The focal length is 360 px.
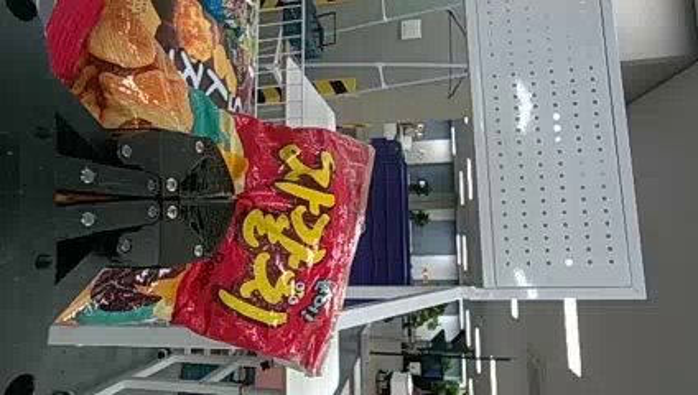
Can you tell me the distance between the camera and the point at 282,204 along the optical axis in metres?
0.199

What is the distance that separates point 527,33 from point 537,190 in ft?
0.725

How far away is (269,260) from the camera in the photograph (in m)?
0.194

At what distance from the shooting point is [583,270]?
1.498 feet

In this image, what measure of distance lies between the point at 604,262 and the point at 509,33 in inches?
13.16

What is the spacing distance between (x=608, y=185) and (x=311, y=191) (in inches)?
17.41

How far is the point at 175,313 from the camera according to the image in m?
0.193

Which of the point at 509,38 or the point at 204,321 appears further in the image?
the point at 509,38

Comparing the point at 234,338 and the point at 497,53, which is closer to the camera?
the point at 234,338

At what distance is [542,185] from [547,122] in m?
0.088

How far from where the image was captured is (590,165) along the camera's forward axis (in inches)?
18.56

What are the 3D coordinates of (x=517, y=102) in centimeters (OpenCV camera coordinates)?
(22.8, -13.0, 49.8)

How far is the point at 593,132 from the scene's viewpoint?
1.564ft

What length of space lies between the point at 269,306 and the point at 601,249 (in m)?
0.450

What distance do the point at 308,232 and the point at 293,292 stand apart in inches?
1.31

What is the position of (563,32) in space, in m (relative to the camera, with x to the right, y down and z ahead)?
(0.291, -0.228, 0.492)

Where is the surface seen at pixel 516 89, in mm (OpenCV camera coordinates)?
(227, -149, 499)

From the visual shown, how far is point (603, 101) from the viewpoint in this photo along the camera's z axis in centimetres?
48.1

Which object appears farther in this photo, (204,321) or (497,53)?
(497,53)

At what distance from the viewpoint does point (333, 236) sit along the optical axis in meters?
0.203

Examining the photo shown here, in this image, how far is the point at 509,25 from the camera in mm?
501
